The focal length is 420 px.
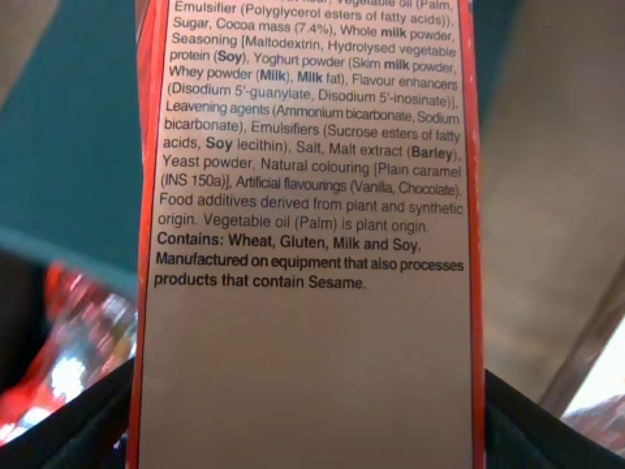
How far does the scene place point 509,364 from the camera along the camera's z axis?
252 mm

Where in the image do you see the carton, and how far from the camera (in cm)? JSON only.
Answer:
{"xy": [309, 235], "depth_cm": 6.4}

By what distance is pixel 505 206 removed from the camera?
0.754 ft

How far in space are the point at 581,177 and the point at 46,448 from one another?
0.820ft

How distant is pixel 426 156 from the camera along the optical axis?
68mm

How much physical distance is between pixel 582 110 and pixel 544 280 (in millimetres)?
91

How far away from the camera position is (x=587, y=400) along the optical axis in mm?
255

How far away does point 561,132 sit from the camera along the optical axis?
8.65 inches

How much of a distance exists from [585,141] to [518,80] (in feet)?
0.15

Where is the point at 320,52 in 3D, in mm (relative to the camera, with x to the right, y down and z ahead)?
(1, -29, 68)

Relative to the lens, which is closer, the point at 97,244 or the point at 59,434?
the point at 59,434

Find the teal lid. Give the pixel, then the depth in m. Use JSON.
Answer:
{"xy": [48, 143], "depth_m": 0.166}

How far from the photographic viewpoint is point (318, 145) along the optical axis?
6.6 cm

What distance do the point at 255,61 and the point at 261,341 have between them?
44 mm

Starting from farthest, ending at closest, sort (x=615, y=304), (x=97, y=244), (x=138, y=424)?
(x=615, y=304) > (x=97, y=244) > (x=138, y=424)

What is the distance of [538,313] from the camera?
0.799ft

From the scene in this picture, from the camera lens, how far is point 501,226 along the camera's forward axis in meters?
0.23

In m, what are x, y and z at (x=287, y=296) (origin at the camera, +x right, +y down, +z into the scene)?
(-0.004, 0.009, 0.063)

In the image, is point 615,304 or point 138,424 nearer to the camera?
point 138,424
